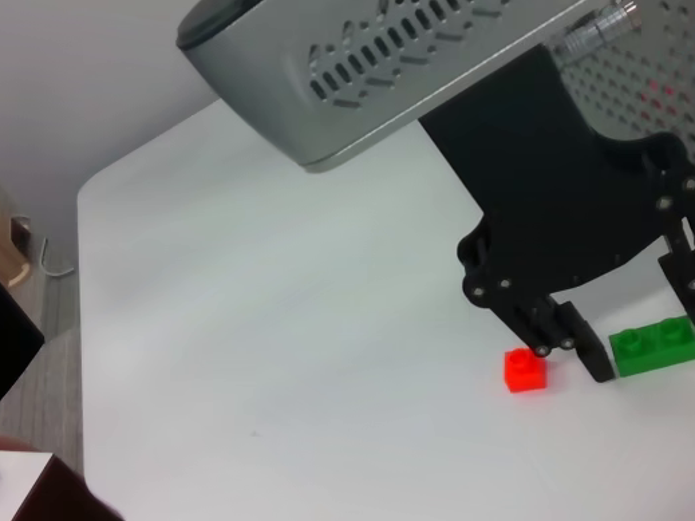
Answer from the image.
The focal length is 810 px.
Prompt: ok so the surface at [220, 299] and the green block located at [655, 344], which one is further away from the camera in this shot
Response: The surface at [220, 299].

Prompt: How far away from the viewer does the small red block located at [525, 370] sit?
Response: Roughly 336 millimeters from the viewpoint.

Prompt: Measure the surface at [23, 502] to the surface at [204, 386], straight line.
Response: My estimate is 436 millimeters.

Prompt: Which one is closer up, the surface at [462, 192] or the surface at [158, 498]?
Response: the surface at [158, 498]

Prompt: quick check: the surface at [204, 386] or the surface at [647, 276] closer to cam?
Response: That's the surface at [647, 276].

